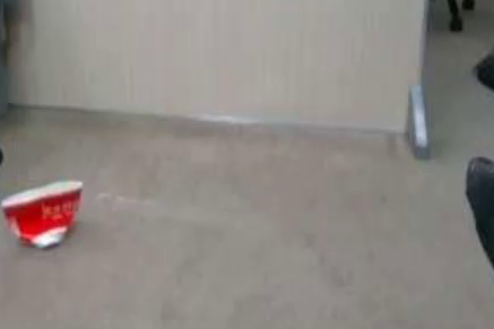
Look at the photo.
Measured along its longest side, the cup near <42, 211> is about 5.3 in.
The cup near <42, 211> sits 42.4 in from the camera.
